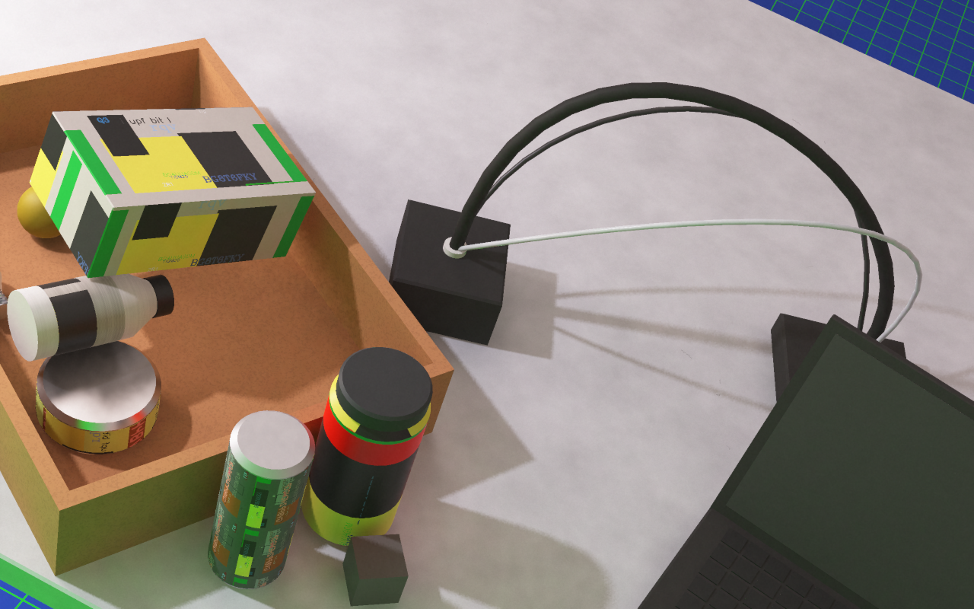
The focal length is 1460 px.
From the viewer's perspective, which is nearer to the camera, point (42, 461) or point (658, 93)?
point (42, 461)

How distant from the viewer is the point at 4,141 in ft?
3.901

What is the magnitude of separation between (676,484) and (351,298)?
293mm

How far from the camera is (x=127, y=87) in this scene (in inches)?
48.19

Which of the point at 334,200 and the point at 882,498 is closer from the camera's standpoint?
the point at 882,498

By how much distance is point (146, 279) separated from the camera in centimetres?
105.2

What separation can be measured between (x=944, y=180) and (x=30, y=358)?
95.4cm

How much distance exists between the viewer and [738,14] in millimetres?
1630

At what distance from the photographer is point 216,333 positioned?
1.122m

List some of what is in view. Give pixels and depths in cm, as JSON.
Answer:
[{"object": "bottle", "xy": [84, 312], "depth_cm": 100.0}, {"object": "can", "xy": [98, 398], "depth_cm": 101.0}]

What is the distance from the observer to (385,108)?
1.364m

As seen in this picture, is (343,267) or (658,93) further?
(343,267)

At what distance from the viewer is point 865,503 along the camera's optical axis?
1.055 m

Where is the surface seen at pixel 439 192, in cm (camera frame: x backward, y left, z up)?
(-130.2, 4.3, 10.0)

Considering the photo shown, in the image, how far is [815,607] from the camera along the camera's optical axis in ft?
3.521

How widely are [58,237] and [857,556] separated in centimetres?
66.0

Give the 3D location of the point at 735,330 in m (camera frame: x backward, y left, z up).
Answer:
(-1.275, -0.218, -0.022)

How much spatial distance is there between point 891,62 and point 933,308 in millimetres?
2051
